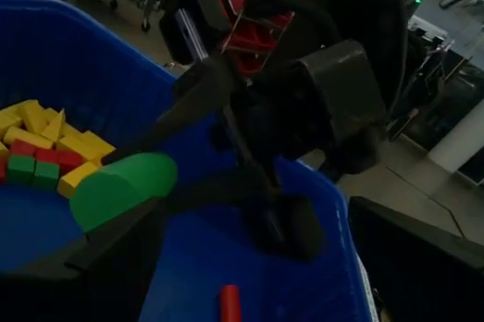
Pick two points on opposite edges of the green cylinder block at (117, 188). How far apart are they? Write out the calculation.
Real size ~ 5.9 cm
Edge pixels: (71, 210), (174, 163)
Size in the image = sqrt((174 - 71)**2 + (210 - 163)**2) = 113 px
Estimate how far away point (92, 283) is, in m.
0.061
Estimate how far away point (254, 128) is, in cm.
19.4
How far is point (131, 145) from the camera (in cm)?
16.3
